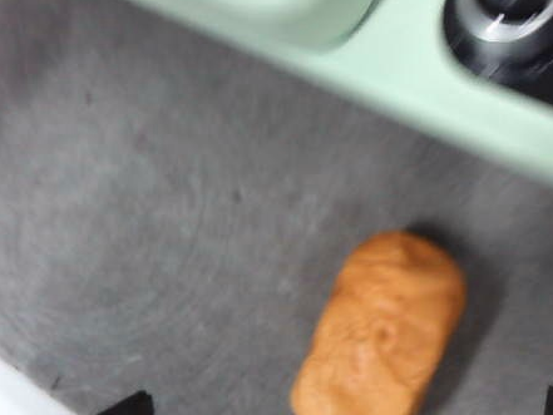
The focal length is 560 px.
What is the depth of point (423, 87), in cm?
20.4
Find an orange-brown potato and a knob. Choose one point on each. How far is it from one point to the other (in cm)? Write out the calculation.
Orange-brown potato: pixel (395, 305), depth ≈ 20.8 cm
Knob: pixel (512, 14), depth ≈ 17.9 cm
Offset across the image ≈ 9.9 cm
Depth offset = 20.8 − 17.9 = 2.9 cm
Total distance = √(offset across the image² + depth offset²) = √(9.9² + 2.9²) = 10.3 cm
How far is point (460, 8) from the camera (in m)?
0.19
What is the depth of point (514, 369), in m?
0.24
